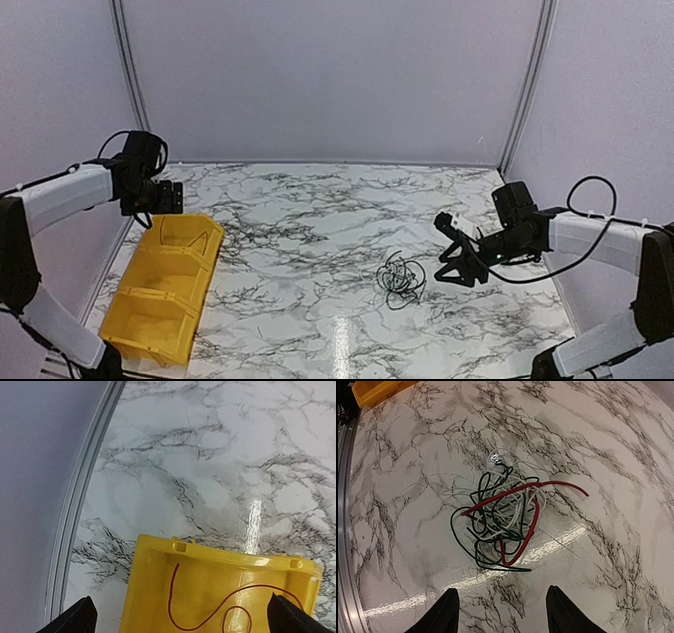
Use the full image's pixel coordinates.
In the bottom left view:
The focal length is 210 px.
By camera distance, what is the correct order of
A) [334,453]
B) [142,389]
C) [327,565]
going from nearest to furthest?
[327,565]
[334,453]
[142,389]

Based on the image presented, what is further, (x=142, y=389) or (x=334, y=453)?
(x=142, y=389)

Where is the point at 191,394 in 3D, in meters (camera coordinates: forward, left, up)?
(0.280, -0.033, 0.166)

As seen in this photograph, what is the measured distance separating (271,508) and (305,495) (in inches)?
1.96

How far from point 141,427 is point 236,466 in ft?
0.458

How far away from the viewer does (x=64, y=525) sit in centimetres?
28.7

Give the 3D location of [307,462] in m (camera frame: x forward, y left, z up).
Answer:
(0.227, -0.181, 0.057)

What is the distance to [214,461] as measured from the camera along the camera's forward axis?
0.248 meters

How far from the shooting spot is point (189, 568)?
0.725 feet

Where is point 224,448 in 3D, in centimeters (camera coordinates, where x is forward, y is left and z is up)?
(25.0, -7.0, 7.3)

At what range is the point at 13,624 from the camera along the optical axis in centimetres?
21.5

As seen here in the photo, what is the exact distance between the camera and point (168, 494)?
24.9cm

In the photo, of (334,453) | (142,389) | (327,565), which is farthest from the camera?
(142,389)

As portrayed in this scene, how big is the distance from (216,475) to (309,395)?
0.711 feet

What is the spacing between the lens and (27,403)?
0.206 m

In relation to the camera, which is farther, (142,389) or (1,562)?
(142,389)

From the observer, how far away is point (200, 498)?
0.789 ft

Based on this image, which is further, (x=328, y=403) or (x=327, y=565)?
(x=328, y=403)

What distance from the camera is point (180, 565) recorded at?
0.732 feet

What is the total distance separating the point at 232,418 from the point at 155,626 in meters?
0.278

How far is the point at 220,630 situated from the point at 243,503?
0.482 feet

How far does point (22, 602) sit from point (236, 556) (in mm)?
298

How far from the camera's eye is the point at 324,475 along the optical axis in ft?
0.717
